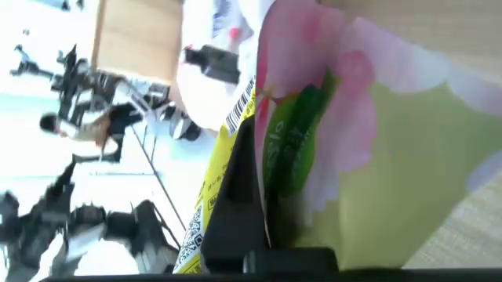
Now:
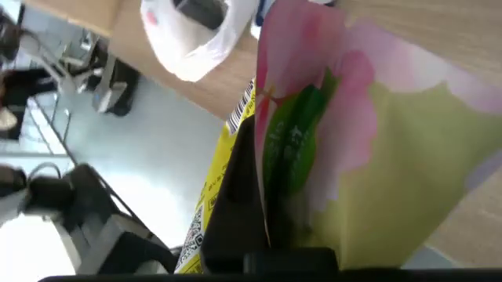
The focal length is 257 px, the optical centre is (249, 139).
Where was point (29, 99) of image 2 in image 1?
[126, 129]
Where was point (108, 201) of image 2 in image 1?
[160, 234]
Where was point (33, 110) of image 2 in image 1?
[129, 137]
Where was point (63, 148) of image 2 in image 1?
[151, 168]
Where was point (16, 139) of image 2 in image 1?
[118, 162]
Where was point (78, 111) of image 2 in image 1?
[160, 138]
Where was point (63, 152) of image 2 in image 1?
[151, 171]
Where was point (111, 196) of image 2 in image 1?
[163, 228]
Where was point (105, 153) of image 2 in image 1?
[181, 173]
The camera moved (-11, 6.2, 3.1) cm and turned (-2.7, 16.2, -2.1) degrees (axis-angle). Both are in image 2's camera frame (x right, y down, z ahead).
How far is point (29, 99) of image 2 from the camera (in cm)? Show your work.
Same point in image 1: (126, 129)
Lens distortion: small
With the camera's turn undone = (126, 129) rotated by (2.7, -16.2, 2.1) degrees = (20, 106)
Shift in x = 20 - 29 = -9 px, too small to triangulate
Depth ≈ 242.9 cm
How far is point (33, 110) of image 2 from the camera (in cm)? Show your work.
Same point in image 1: (129, 137)
Lens distortion: small
With the camera's turn undone = (129, 137) rotated by (2.7, -16.2, 2.1) degrees = (24, 116)
Shift in x = 24 - 33 = -9 px, too small to triangulate
Depth ≈ 306.0 cm
